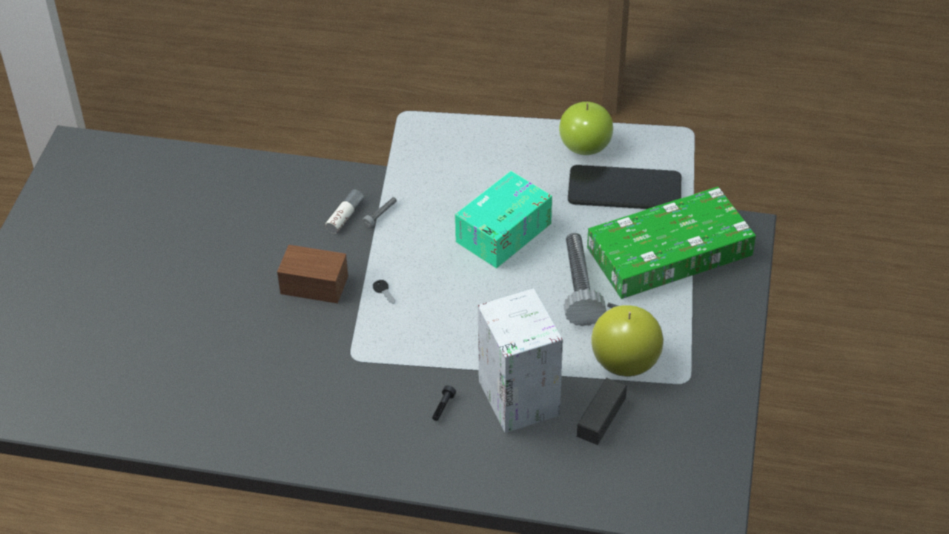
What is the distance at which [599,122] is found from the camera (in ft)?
6.785

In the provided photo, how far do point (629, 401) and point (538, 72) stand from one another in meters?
1.937

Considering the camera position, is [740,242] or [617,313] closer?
[617,313]

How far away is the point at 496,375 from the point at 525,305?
8.3 centimetres

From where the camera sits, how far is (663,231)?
1965 millimetres

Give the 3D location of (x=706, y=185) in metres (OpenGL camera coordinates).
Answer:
(0.484, 0.170, -3.423)

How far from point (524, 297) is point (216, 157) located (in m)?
0.552

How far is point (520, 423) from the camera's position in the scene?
1802 millimetres

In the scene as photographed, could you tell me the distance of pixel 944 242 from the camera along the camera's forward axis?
3.301 m

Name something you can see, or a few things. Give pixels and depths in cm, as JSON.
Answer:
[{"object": "box", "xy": [520, 360], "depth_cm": 172.3}, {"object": "bolt", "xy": [582, 297], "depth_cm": 187.8}]

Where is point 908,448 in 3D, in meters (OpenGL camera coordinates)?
(0.782, -0.326, -2.951)

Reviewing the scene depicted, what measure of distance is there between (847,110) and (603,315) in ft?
6.251

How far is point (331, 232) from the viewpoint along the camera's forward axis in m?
2.021

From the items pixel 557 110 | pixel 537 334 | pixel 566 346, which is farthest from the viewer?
pixel 557 110

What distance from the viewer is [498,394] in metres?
1.783

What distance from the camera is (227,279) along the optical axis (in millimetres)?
1971

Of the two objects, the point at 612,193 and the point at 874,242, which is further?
the point at 874,242

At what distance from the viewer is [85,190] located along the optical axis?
207.8cm
